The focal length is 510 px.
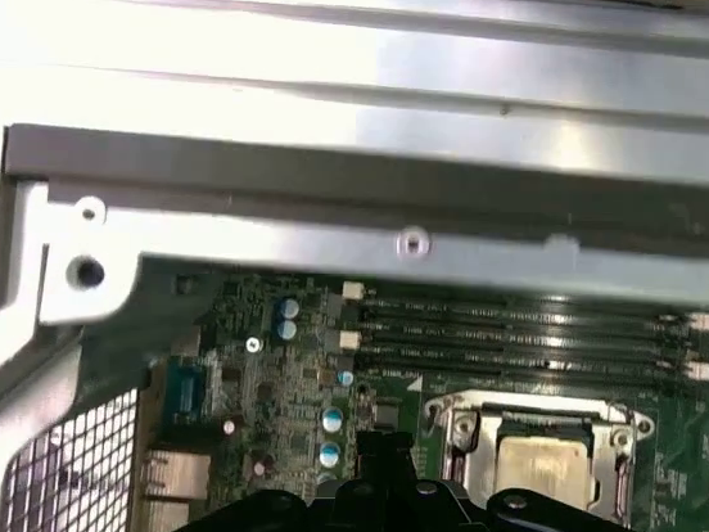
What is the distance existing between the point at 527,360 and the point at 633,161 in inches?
4.65

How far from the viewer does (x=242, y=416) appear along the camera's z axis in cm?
22.4

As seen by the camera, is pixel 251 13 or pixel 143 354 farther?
pixel 251 13

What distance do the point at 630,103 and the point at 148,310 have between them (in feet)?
0.815

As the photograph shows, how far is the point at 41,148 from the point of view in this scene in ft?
0.254

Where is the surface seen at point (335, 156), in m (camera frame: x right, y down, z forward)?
(-0.003, -0.017, 0.077)

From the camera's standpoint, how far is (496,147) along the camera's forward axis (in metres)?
0.254

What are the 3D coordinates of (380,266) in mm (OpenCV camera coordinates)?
(4, 0, 78)

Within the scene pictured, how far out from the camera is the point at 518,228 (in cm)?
7.8

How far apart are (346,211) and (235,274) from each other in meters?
0.157

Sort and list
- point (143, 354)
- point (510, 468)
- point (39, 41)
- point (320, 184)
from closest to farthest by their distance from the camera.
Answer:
1. point (320, 184)
2. point (143, 354)
3. point (510, 468)
4. point (39, 41)

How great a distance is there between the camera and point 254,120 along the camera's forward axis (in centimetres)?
25.0

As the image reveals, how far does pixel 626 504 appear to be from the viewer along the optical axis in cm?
22.0

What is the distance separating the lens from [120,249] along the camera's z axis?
0.079 meters

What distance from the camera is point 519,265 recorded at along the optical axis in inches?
3.08

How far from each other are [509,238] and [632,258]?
19 millimetres

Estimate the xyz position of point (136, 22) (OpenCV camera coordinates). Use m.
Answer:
(-0.109, -0.121, 0.250)

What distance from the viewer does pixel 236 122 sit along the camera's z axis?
0.250 m

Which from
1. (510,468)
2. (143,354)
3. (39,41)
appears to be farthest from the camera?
(39,41)

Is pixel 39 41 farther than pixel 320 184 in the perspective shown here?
Yes

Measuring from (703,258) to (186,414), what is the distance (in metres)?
0.200

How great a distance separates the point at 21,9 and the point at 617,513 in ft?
1.196

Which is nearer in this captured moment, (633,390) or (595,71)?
(633,390)
